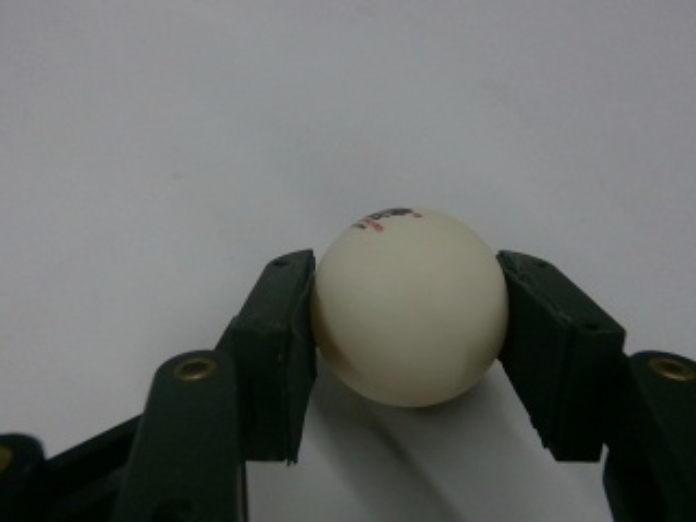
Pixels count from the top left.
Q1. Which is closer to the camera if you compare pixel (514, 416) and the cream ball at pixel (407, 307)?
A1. the cream ball at pixel (407, 307)

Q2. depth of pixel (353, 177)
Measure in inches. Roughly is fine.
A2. 5 in

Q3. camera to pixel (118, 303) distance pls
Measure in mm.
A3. 113 mm

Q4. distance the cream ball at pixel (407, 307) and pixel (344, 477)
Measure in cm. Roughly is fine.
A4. 5 cm

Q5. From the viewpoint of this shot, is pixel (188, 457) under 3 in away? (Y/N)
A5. Y

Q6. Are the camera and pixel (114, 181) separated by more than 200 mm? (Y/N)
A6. N

